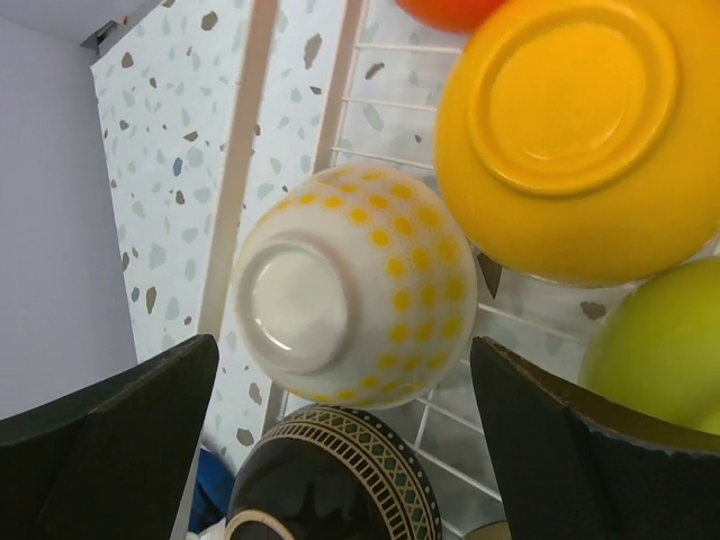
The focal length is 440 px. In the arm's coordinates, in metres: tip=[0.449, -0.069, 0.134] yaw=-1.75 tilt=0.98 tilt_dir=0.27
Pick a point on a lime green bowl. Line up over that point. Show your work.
Lime green bowl: pixel (654, 354)
Where the gripper would land: (366, 340)
Offset right in the image ~ 0.089 m
Offset up in the image ~ 0.001 m
Image right, in the arm's axes = (cos(yaw), sin(yaw)) = (cos(-1.75), sin(-1.75)) = (-0.178, -0.984)
Image up, in the arm's axes = (-sin(yaw), cos(yaw)) = (0.984, -0.178)
Move = offset right * image right + offset up * image up = 0.089 * (-0.178, -0.984) + 0.001 * (0.984, -0.178) = (-0.015, -0.088) m
Target = tip + move = (0.449, -0.069) + (-0.015, -0.088) = (0.434, -0.157) m
Distance to move = sqrt((-0.015)**2 + (-0.088)**2) = 0.089 m
Lined up before moving (within 0.02 m)? 0.089 >= 0.02, so no
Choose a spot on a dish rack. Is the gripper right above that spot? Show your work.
Dish rack: pixel (546, 321)
Where the gripper would land: (366, 340)
Offset right in the image ~ 0.046 m
Offset up in the image ~ 0.001 m
Image right, in the arm's axes = (cos(yaw), sin(yaw)) = (cos(-1.75), sin(-1.75)) = (-0.178, -0.984)
Image up, in the arm's axes = (-sin(yaw), cos(yaw)) = (0.984, -0.178)
Move = offset right * image right + offset up * image up = 0.046 * (-0.178, -0.984) + 0.001 * (0.984, -0.178) = (-0.007, -0.045) m
Target = tip + move = (0.449, -0.069) + (-0.007, -0.045) = (0.442, -0.114) m
Distance to move = sqrt((-0.007)**2 + (-0.045)**2) = 0.046 m
Lined up (within 0.02 m)? 0.046 >= 0.02, so no
